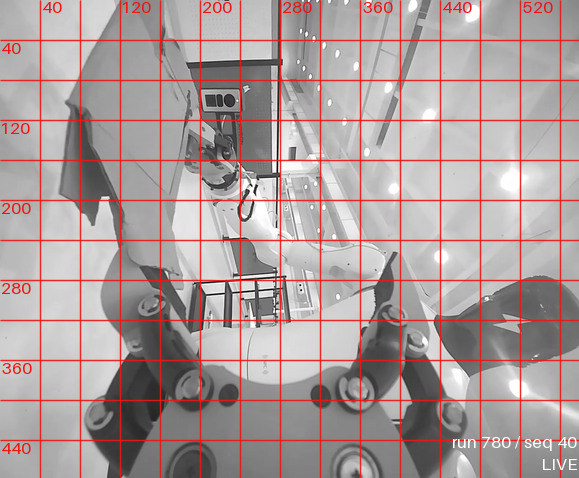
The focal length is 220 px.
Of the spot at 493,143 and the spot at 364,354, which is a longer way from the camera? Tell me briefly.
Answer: The more distant is the spot at 493,143.
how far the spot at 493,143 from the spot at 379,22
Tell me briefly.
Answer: 11.3 ft or so.
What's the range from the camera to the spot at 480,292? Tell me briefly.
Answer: Depth: 11.2 ft.
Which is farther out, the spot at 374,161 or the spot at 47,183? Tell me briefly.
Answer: I think the spot at 374,161.
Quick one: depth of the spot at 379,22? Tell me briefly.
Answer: It's 13.4 ft away.
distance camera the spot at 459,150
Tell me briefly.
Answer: The camera is 11.4 ft from the spot at 459,150.
